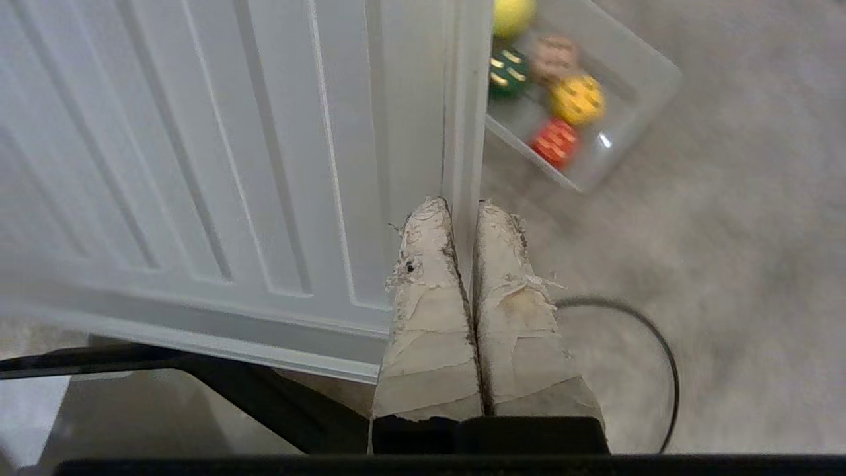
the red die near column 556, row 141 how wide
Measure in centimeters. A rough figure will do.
5 centimeters, roughly.
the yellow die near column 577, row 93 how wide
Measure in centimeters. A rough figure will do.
6 centimeters, roughly.
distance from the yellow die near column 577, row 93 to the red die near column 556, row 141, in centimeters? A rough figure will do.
It's about 6 centimeters.
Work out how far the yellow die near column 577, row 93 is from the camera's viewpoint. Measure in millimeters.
Estimated at 502 millimeters.
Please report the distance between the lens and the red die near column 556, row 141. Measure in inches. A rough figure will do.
20 inches.
